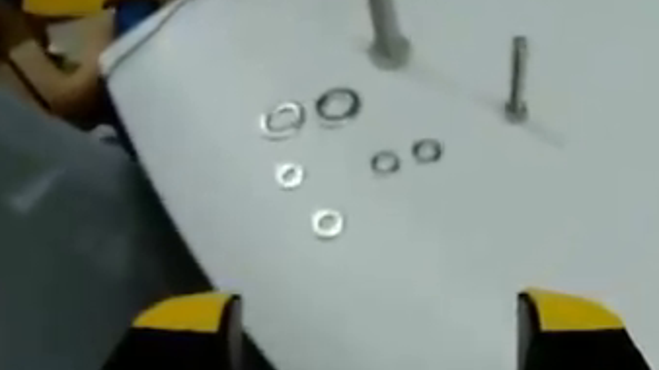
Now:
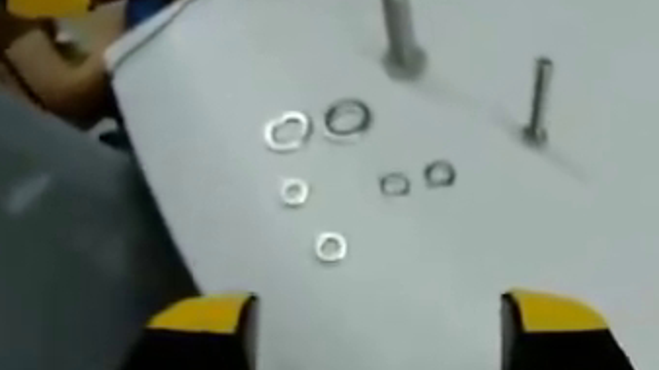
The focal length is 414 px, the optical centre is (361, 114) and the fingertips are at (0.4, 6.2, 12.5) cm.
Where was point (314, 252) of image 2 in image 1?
[312, 229]
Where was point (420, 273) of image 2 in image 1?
[413, 244]
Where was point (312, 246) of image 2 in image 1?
[310, 223]
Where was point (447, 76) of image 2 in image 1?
[431, 63]
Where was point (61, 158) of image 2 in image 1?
[64, 158]
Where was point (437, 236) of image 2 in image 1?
[427, 211]
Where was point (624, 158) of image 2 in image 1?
[603, 131]
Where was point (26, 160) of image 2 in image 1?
[29, 161]
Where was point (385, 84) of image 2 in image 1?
[371, 73]
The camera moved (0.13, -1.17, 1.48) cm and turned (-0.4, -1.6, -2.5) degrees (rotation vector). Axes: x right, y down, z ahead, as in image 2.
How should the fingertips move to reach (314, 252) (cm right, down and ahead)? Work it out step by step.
Same point in image 1: (312, 229)
Lens distortion: too large to triangulate
Depth by eye ≈ 22.0 cm
Right of the camera ≈ -2.6 cm
Down from the camera ≈ 7.7 cm
Offset = (right, down, depth) − fingertips = (-2.6, 7.7, 22.0) − (0.4, 6.2, 12.5) = (-3.0, 1.5, 9.5) cm
Would the fingertips close on that exact spot? no
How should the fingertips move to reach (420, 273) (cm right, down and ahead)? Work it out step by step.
Same point in image 1: (413, 244)
Lens distortion: too large to triangulate
Depth by eye ≈ 20.1 cm
Right of the camera ≈ 3.0 cm
Down from the camera ≈ 8.2 cm
Offset = (right, down, depth) − fingertips = (3.0, 8.2, 20.1) − (0.4, 6.2, 12.5) = (2.6, 2.0, 7.6) cm
Would the fingertips close on that exact spot? no
